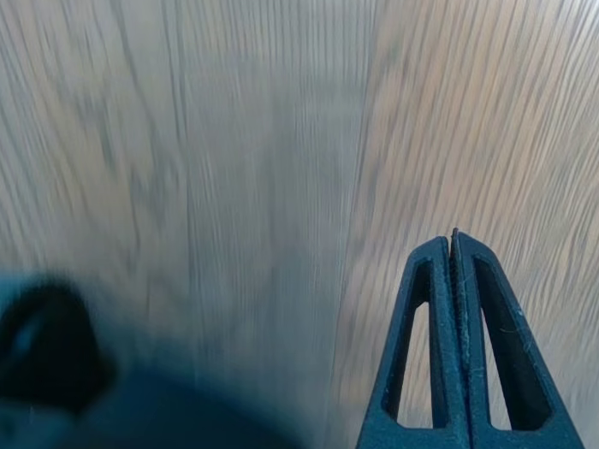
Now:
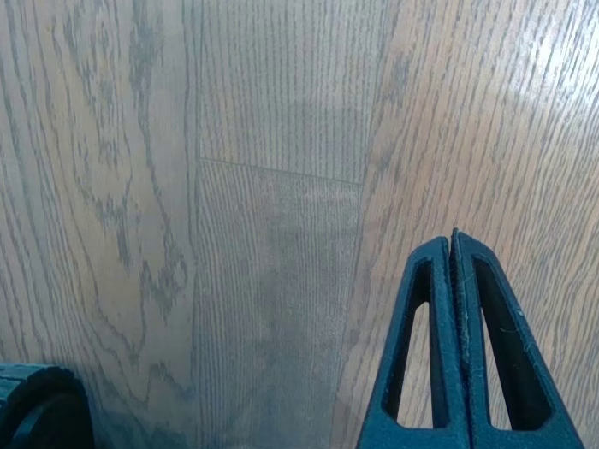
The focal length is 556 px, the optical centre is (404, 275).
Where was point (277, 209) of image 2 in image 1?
[272, 107]
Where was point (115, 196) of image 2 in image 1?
[92, 91]
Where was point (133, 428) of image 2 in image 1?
[136, 335]
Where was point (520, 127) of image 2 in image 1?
[547, 14]
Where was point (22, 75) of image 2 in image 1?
out of view
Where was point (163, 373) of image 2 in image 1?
[161, 281]
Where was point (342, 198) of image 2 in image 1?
[344, 95]
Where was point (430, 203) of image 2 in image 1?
[443, 100]
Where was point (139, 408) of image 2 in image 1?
[140, 315]
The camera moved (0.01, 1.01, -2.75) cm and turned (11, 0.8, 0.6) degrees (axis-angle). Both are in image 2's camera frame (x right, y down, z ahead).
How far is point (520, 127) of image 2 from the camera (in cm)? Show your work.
Match in image 1: (547, 14)
Lens distortion: small
Without the rotation = (547, 14) rotated by (-11, -0.8, -0.6) degrees = (528, 134)
Parallax in x = 528 - 520 = 8 px, too small to triangulate
Estimated depth ≈ 38.4 cm
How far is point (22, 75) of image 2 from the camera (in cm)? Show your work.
Match in image 1: out of view, so can't triangulate
Estimated depth ≈ 39.2 cm
